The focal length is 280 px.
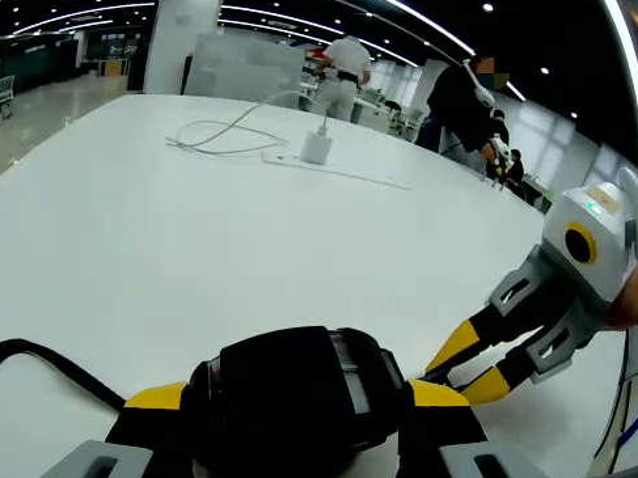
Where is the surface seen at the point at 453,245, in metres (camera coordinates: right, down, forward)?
(0.207, 0.007, 0.391)

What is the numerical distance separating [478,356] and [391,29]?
663.7cm

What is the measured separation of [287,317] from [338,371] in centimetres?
12.2

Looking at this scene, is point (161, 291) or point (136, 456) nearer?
point (136, 456)

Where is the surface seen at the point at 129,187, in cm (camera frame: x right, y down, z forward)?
(-21.6, -6.3, 26.2)

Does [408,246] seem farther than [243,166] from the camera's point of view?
No

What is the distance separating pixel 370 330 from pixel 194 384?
0.151m

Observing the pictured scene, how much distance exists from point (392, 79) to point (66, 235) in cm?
702.7

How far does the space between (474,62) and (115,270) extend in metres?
1.641

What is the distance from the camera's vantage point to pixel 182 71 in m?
3.532

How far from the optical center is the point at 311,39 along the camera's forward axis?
17.563 ft

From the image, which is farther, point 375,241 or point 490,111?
point 490,111

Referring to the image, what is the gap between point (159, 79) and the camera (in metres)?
3.458

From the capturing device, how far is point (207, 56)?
2.697 ft

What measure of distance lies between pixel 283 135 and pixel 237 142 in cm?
14.1

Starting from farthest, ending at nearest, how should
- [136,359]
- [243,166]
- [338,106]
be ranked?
[338,106] → [243,166] → [136,359]

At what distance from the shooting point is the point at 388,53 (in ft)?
17.843

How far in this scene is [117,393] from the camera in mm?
105

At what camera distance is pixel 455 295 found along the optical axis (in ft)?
0.927

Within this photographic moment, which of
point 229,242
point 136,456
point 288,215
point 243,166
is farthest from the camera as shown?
point 243,166

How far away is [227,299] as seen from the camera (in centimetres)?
18.9

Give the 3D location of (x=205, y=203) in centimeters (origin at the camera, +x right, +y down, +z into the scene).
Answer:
(-12.2, -3.9, 27.9)

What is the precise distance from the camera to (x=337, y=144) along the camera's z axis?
2.134 feet
